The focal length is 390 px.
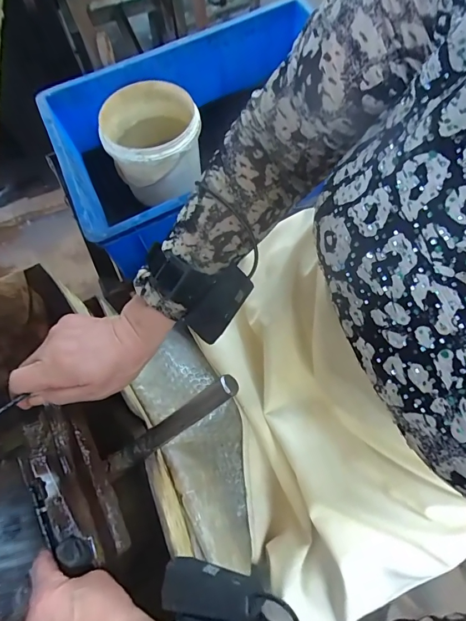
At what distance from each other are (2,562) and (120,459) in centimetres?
18.3

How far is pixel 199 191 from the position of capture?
342mm

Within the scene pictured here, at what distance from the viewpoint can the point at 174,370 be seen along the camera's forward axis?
55.2 centimetres

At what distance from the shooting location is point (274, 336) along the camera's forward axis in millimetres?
509

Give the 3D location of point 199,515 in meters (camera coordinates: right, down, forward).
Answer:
(-0.038, 0.236, 0.446)

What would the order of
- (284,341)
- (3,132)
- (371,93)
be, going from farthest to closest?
(3,132) > (284,341) > (371,93)

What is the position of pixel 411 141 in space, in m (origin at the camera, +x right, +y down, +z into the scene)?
(0.088, -0.083, 0.192)

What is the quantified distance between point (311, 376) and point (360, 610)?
0.285 meters

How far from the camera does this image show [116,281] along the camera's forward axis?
26.61 inches

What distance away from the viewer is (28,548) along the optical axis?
0.450 meters

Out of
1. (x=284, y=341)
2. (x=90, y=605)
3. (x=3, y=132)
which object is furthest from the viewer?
(x=3, y=132)

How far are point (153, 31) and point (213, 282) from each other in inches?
91.34

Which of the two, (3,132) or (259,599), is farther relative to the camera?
(3,132)

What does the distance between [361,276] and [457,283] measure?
5.3 centimetres

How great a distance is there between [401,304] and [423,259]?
0.026 m

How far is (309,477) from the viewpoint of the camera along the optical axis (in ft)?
1.534

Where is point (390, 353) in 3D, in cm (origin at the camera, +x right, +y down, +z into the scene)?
(8.8, 2.4, 21.8)

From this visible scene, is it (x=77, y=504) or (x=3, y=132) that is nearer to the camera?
(x=77, y=504)

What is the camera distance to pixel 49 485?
0.385 meters

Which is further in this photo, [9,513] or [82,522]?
[9,513]

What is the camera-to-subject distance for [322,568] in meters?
0.501

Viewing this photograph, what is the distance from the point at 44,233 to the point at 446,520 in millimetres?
1622

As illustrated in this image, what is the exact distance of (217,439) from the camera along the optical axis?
20.21 inches
